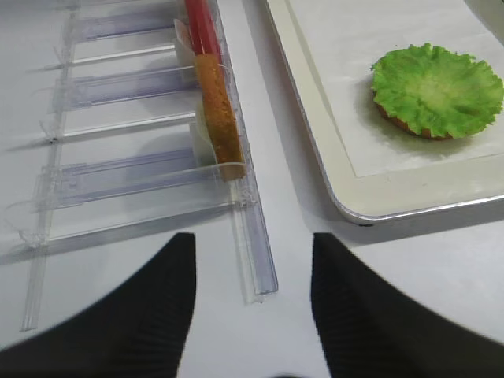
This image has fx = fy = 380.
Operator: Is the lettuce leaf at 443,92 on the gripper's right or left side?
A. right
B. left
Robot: A.
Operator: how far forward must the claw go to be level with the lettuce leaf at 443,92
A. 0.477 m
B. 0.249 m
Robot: B.
